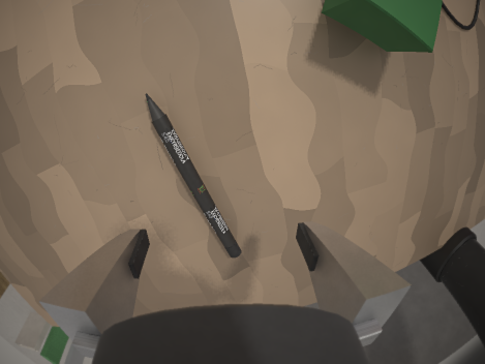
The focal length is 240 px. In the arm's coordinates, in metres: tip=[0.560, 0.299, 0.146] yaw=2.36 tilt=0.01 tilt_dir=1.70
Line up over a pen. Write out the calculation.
Pen: at (191, 177)
Where the gripper would land: (219, 183)
Offset right in the image ≈ -0.018 m
Offset up in the image ≈ 0.009 m
Image right, in the arm's axes = (cos(yaw), sin(yaw)) = (cos(2.36), sin(2.36)) = (-0.710, 0.704)
Image up, in the arm's axes = (-sin(yaw), cos(yaw)) = (-0.704, -0.710)
Move = offset right · image right + offset up · image up = -0.018 · (-0.710, 0.704) + 0.009 · (-0.704, -0.710) = (0.006, -0.019) m
Goal = tip + move = (0.560, 0.299) + (0.006, -0.019) = (0.566, 0.280) m
Length of the move = √(0.006² + (-0.019)²) = 0.01992 m
Lined up already (within 0.02 m)? 0.01992 < 0.02, so yes
